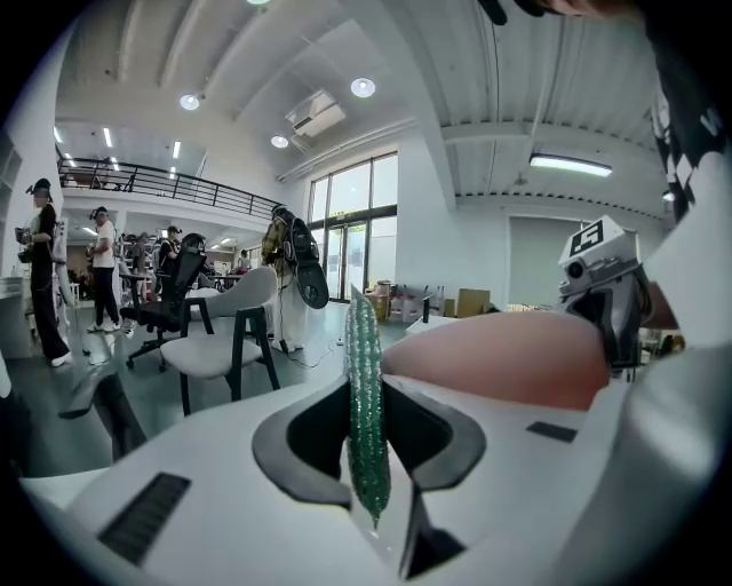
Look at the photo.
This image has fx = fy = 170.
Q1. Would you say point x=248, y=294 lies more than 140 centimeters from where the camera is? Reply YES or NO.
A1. NO.

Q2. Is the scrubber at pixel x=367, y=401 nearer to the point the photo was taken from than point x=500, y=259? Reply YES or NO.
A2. YES.

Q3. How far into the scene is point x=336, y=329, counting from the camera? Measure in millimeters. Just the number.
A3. 2613

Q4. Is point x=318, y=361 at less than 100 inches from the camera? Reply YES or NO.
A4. YES.

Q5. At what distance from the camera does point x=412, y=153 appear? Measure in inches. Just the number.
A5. 138.6

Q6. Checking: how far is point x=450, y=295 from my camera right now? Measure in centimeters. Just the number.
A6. 336.5

